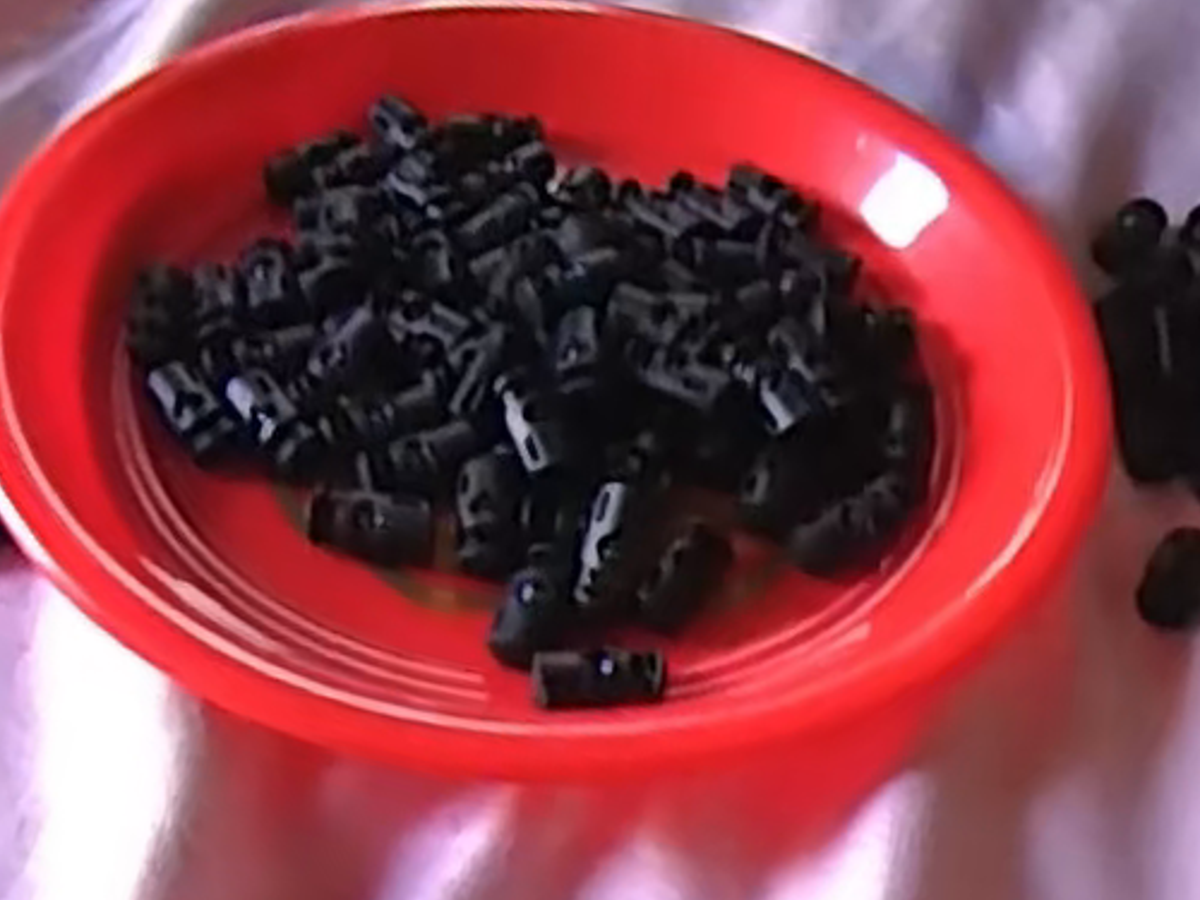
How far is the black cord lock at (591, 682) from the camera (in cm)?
34.8
